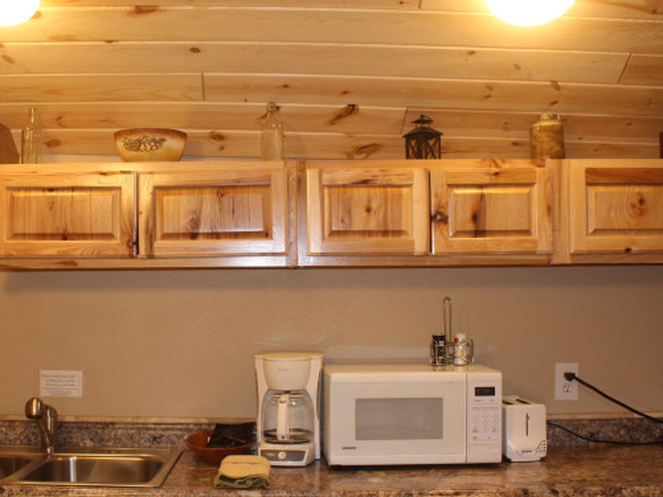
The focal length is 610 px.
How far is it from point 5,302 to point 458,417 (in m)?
1.70

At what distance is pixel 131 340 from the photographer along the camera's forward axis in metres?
2.26

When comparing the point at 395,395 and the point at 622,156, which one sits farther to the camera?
the point at 622,156

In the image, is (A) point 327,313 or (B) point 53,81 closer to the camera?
(B) point 53,81

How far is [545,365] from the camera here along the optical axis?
93.9 inches

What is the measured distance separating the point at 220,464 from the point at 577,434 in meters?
1.34

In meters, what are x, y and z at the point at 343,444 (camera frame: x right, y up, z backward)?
(0.03, -0.61, -1.89)

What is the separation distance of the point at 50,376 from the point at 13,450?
289 mm

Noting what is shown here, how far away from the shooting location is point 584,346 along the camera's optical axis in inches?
94.7

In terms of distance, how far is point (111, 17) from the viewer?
5.74 ft

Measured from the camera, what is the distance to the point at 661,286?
2444 millimetres

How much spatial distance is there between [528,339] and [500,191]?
2.21 feet

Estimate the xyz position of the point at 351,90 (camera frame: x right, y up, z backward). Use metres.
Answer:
(0.06, 0.53, -2.04)

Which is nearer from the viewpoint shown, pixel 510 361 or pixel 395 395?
pixel 395 395

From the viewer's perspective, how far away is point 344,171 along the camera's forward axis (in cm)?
196

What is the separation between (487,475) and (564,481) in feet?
0.70

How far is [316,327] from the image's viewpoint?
2.31 meters

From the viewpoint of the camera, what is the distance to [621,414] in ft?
7.84

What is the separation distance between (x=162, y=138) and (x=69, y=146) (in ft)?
1.54

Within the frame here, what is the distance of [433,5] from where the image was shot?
5.92 feet

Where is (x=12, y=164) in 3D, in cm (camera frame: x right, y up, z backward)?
(-106, 28, -192)
